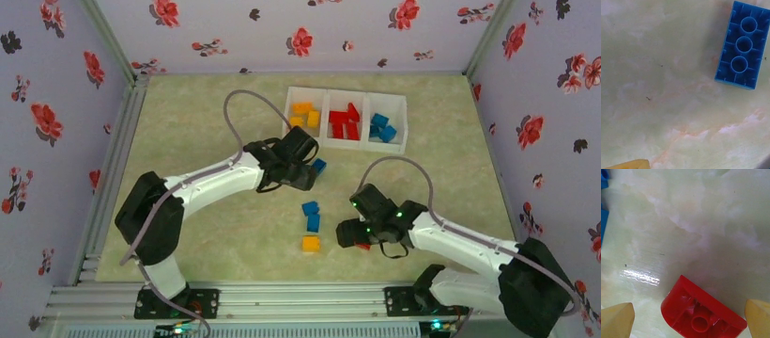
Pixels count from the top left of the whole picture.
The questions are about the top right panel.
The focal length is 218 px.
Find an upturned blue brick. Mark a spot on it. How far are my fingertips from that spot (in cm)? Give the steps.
Where the fingertips would meet: pixel (716, 157), depth ≈ 9.5 cm
Upturned blue brick: pixel (744, 45), depth ≈ 17.3 cm
Ahead = object depth − fingertip depth = 17.3 − 9.5 = 7.8 cm
Right of the fingertips ≈ 2.3 cm
Down from the fingertips ≈ -6.5 cm
Distance = √(ahead² + right² + down²) = √(7.8² + 2.3² + (-6.5)²) = 10.4 cm
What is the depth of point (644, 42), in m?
0.189
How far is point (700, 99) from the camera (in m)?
0.188
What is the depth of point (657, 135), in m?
0.185
